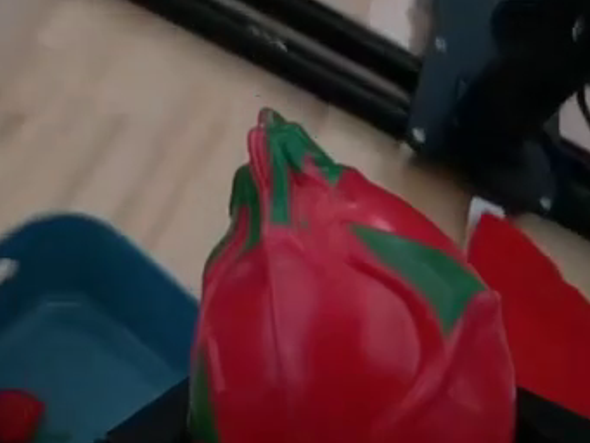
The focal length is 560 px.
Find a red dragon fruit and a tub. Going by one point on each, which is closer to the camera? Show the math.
Red dragon fruit: at (350, 360), depth ≈ 6.9 cm
Tub: at (45, 340), depth ≈ 26.9 cm
Compare the depths: 6.9 < 26.9
Closer: red dragon fruit
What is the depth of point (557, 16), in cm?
30.8
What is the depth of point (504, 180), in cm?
40.0
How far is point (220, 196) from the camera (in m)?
0.342
